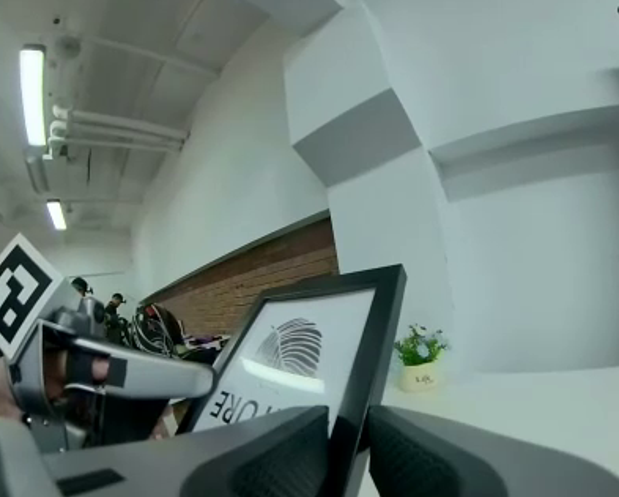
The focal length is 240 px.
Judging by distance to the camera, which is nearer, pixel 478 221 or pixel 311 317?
pixel 311 317

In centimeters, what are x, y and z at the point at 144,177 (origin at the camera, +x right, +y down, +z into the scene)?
(-243.4, -109.5, 329.8)

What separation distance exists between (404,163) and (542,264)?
56.7 centimetres

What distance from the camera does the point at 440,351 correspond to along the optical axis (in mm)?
528

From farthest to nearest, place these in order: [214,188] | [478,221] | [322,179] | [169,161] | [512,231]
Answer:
[169,161] → [214,188] → [322,179] → [478,221] → [512,231]

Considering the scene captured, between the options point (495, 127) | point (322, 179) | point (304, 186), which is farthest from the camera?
point (304, 186)

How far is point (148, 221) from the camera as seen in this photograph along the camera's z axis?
3.332m

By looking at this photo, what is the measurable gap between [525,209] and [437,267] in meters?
0.381

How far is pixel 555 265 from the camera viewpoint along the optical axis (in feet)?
1.688

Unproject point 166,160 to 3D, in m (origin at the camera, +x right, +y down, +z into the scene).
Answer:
(-1.784, -1.124, 2.836)

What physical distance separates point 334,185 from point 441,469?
37.23 inches

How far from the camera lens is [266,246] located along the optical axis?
1553 mm

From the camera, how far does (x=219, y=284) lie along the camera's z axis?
2.025 metres

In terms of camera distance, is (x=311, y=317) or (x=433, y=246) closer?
(x=311, y=317)

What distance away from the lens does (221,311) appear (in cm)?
202.7

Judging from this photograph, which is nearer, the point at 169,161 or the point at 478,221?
the point at 478,221

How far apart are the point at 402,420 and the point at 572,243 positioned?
0.878 metres

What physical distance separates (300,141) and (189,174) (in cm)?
173.8

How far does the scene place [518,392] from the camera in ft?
1.187

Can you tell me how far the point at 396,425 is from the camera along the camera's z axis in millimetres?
73

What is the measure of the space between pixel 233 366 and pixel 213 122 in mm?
2218

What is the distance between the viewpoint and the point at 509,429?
0.859 ft

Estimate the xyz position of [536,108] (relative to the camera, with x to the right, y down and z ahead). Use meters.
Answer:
(0.619, -0.450, 0.471)
